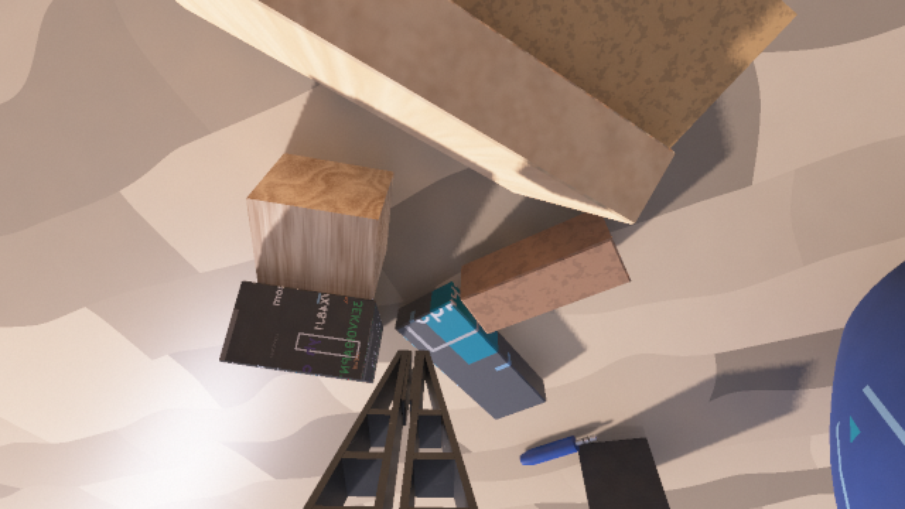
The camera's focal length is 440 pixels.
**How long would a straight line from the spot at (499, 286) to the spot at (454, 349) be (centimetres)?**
5.2

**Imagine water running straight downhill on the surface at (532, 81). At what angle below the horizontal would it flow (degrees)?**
27

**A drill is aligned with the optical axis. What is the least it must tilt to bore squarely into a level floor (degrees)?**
37

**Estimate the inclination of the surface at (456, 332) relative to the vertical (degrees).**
90

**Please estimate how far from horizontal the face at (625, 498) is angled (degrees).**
90

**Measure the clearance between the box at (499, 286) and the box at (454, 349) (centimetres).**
0.7

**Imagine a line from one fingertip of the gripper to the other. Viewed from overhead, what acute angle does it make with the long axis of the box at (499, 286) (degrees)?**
31

